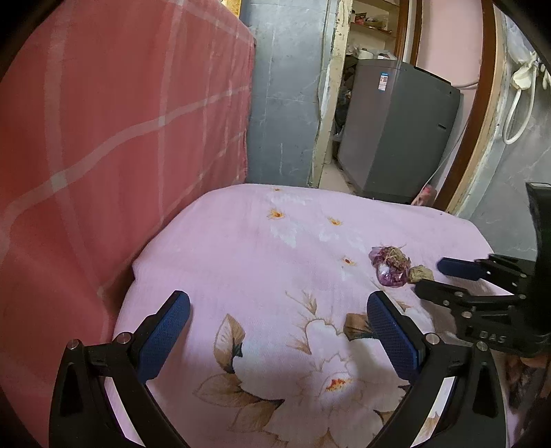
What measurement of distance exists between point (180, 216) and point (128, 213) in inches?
2.78

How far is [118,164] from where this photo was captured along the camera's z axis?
10.6 centimetres

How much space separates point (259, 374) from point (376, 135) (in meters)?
1.138

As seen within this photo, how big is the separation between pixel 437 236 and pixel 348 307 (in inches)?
6.92

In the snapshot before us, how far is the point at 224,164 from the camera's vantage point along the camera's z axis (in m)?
0.376

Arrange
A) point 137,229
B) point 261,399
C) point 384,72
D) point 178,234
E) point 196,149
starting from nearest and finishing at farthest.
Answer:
point 261,399 → point 137,229 → point 178,234 → point 196,149 → point 384,72

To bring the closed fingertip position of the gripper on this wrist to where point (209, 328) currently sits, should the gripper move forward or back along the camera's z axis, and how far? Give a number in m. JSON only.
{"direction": "back", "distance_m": 0.018}

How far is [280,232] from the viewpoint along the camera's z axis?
17.9cm

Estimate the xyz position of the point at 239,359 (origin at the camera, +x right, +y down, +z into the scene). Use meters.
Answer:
(-0.021, 0.070, 0.101)

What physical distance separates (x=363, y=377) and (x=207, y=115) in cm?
30.4

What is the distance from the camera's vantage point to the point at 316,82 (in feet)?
1.536

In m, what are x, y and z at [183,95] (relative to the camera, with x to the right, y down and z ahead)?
(-0.088, -0.129, 0.153)

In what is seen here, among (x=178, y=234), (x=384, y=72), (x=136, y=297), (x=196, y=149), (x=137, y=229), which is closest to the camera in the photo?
(x=136, y=297)

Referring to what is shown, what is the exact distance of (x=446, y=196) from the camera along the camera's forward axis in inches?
30.30

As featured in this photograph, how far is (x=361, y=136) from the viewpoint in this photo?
1073mm

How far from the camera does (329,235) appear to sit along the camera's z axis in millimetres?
195

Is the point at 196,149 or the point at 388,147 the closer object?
the point at 196,149

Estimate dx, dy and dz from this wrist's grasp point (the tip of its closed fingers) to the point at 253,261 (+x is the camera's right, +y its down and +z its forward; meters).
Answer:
(-0.017, -0.013, 0.026)

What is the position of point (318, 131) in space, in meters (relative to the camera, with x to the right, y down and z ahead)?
(0.123, -0.302, 0.574)

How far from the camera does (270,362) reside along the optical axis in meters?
0.102

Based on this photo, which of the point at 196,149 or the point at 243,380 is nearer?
the point at 243,380

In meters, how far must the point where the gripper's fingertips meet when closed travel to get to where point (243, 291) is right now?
0.023

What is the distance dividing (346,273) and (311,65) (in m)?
0.558

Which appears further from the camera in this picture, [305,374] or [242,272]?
[242,272]

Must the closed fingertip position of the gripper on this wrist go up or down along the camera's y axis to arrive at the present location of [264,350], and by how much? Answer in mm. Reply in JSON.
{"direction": "down", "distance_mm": 32}

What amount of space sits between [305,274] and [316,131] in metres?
0.544

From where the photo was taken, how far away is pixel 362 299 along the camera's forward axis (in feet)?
0.458
